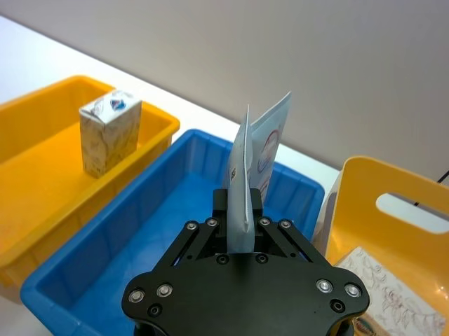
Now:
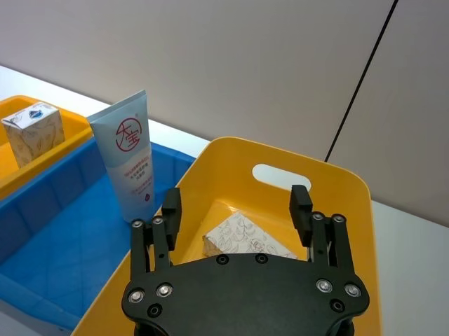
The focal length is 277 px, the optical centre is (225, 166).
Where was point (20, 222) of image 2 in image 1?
[102, 245]
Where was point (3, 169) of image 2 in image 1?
[62, 165]
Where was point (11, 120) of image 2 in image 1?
[92, 111]
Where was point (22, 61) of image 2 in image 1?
[72, 34]
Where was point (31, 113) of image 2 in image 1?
[112, 102]
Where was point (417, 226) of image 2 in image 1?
out of view
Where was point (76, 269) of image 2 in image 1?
hidden
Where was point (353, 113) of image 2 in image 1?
out of view
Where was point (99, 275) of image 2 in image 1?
hidden
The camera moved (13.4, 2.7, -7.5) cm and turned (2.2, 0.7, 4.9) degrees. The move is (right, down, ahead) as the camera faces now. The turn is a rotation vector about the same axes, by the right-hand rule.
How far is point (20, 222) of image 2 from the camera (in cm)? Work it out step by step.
Same point in image 1: (102, 245)
Lens distortion: small
Corrected for the turn = (102, 245) rotated by (-2.2, -0.7, -4.9) degrees = (104, 268)
Disparity in x = 104 − 20 = 84 px
Pixels from centre = 104 − 225 = -121 px
Depth = (focal length × move right − pixels from centre × move ahead) ÷ disparity = (277 × 13.4 − (-121) × (-7.5)) ÷ 84 = (3711.8 − 907.5) ÷ 84 = 2804.3 ÷ 84 = 33.4 cm
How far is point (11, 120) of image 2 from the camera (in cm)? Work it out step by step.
Same point in image 1: (92, 111)
Lens distortion: small
Corrected for the turn = (92, 111) rotated by (-2.2, -0.7, -4.9) degrees = (85, 133)
Disparity in x = 85 − 11 = 74 px
Pixels from centre = 85 − 225 = -140 px
Depth = (focal length × move right − pixels from centre × move ahead) ÷ disparity = (277 × 13.4 − (-140) × (-7.5)) ÷ 74 = (3711.8 − 1050) ÷ 74 = 2661.8 ÷ 74 = 36.0 cm
